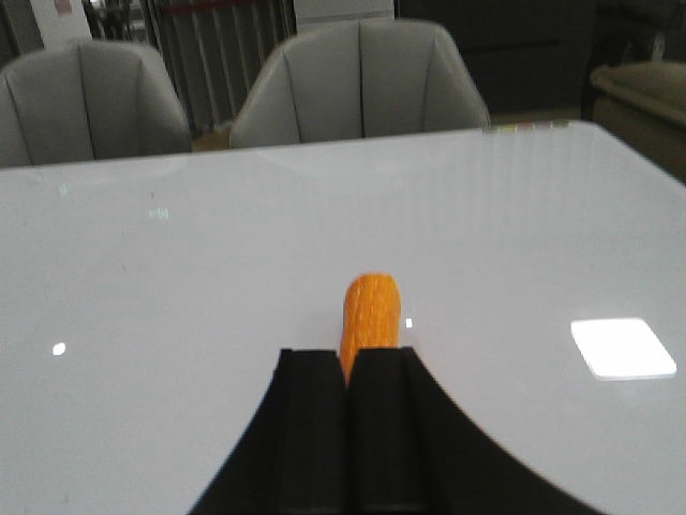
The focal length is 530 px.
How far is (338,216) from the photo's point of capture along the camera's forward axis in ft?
2.074

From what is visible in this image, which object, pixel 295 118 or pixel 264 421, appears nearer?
pixel 264 421

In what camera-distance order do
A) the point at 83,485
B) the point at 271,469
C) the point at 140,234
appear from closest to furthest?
1. the point at 271,469
2. the point at 83,485
3. the point at 140,234

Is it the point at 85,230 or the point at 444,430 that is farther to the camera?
the point at 85,230

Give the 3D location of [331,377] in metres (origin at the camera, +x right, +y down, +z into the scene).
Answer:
(-0.001, 0.025, 0.101)

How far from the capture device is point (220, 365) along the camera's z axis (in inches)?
16.03

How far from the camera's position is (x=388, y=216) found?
618mm

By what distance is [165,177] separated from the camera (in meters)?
0.819

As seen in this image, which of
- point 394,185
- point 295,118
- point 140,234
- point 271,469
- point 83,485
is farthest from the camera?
point 295,118

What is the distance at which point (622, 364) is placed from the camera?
0.367m

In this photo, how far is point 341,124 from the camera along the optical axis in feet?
3.335

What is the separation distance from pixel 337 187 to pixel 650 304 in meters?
0.407

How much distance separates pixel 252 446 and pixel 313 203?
60.1 cm

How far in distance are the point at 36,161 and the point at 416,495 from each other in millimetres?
1263

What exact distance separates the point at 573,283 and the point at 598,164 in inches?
12.31

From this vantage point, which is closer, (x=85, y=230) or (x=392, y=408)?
(x=392, y=408)

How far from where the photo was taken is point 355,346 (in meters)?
0.350

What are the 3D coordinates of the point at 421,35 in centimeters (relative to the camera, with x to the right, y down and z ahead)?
(15.0, -38.2, 96.9)

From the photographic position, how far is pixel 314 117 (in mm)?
1011

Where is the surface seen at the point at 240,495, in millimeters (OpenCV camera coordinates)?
(-13, 33, 70)

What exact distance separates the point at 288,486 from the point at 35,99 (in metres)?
1.269

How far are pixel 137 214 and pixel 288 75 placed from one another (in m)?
0.445

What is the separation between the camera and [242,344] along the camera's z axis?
0.426m
